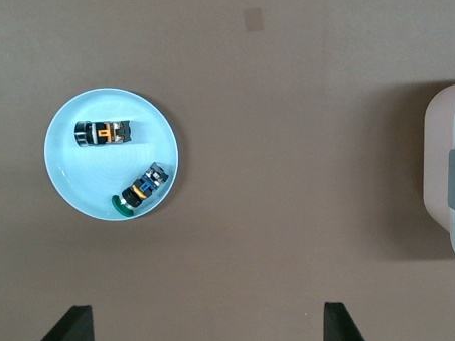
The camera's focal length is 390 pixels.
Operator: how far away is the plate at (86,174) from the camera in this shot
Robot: 557 mm
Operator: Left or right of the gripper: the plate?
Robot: Left
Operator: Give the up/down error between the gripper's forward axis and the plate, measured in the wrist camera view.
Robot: Up 12 mm
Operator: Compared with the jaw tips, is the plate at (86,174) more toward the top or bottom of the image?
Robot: Top
